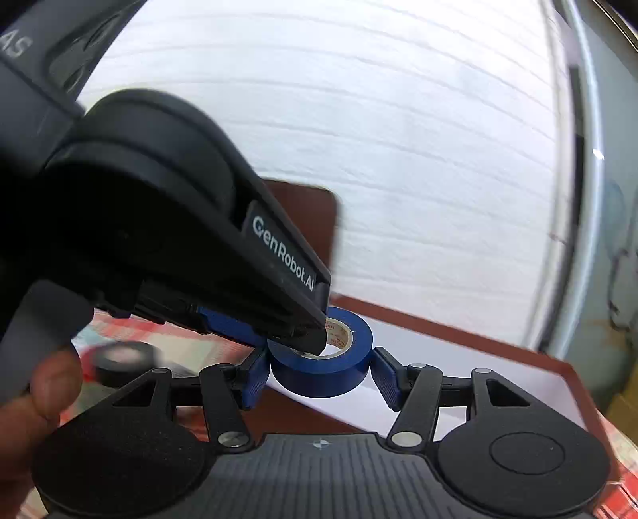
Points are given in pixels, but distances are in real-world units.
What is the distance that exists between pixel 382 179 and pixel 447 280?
0.696 feet

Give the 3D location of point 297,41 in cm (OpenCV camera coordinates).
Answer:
(-4.2, -39.5, 37.0)

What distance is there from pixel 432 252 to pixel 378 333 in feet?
0.786

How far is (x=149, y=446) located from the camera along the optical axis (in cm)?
4.7

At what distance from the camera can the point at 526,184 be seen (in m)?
0.468

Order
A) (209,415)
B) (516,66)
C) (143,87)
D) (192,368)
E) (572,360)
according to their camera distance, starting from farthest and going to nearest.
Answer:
(572,360), (516,66), (143,87), (192,368), (209,415)

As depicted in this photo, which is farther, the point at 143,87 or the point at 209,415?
the point at 143,87

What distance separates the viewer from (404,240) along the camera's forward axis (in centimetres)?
47.5

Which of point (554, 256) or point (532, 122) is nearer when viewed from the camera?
point (532, 122)

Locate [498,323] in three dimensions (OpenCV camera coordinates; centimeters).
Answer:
(36.6, 8.8, 53.7)

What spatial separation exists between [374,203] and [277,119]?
8.04 inches

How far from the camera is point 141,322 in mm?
401

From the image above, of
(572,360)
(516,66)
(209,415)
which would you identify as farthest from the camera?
(572,360)

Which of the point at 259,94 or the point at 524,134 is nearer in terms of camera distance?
the point at 259,94

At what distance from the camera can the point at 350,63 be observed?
389 mm

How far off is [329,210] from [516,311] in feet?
1.475

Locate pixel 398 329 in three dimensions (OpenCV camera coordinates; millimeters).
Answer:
(79, 51, 303)

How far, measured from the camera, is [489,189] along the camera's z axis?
18.28 inches

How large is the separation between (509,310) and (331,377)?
567 millimetres

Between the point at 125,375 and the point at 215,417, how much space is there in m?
0.208

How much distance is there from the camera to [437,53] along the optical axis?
1.279 feet

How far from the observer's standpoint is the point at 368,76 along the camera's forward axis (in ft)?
1.305

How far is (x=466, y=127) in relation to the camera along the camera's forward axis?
432 millimetres
